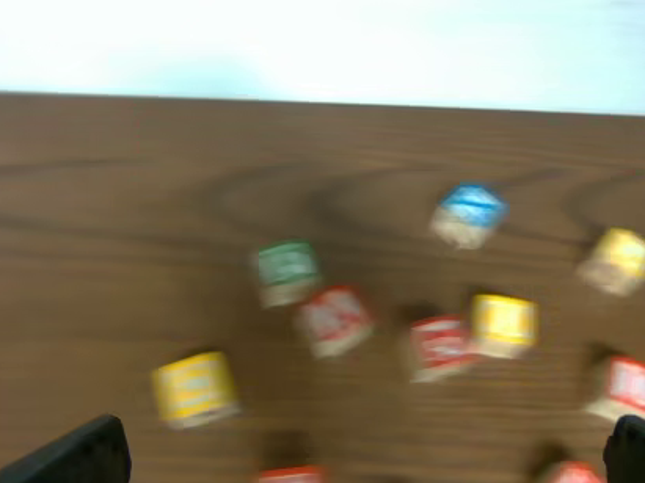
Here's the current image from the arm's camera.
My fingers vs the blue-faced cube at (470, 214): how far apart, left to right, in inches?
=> 2.9 inches to the right
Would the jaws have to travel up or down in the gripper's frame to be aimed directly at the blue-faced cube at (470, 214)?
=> down
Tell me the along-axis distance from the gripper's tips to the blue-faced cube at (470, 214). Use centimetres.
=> 26.6 centimetres
